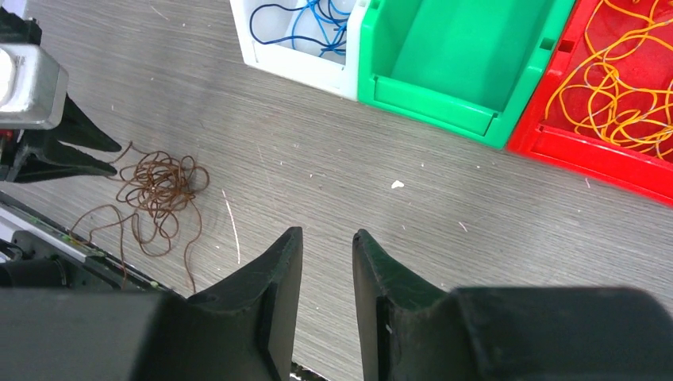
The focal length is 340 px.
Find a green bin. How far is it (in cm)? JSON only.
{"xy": [456, 53], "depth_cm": 29.0}
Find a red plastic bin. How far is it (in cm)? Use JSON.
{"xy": [545, 140], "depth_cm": 22.9}
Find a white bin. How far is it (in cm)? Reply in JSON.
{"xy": [328, 73], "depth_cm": 28.7}
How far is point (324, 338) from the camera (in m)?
0.319
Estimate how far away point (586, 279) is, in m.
0.254
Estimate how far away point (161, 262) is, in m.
0.387
